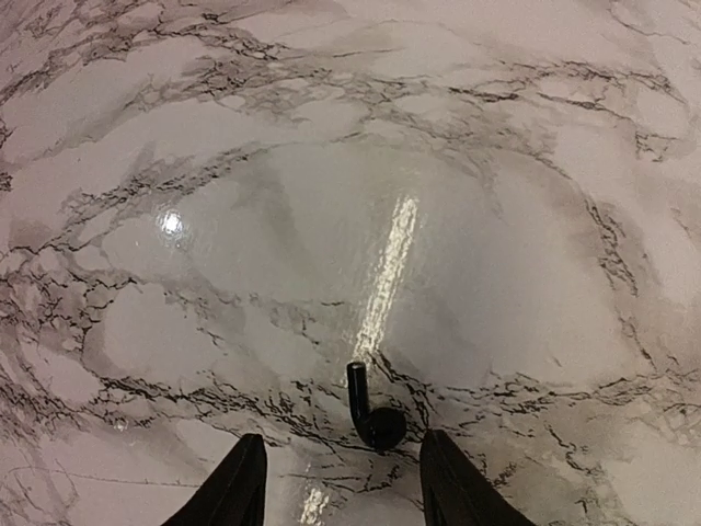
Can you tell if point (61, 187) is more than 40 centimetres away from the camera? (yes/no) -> No
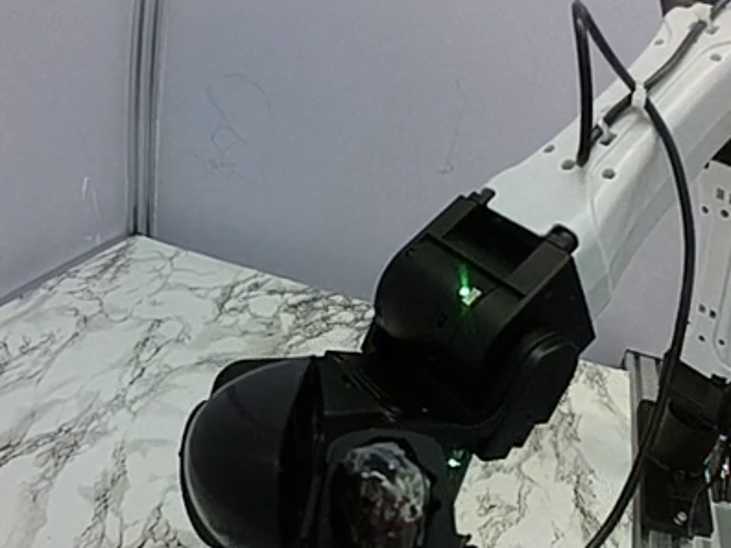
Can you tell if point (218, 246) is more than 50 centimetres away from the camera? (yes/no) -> Yes
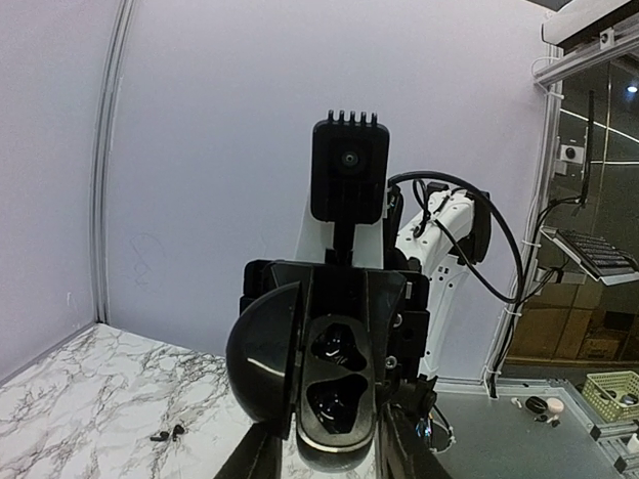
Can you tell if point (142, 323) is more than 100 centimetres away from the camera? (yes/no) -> No
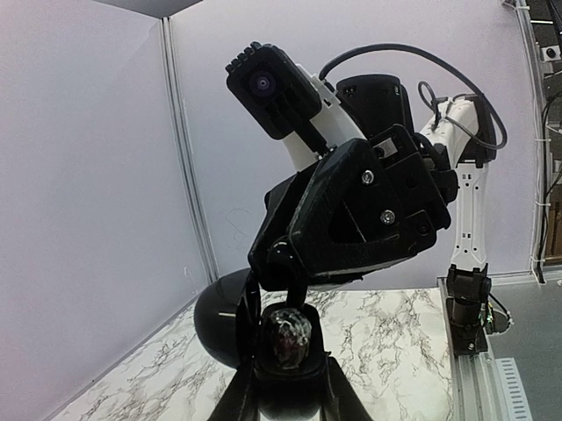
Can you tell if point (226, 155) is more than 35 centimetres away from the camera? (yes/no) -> Yes
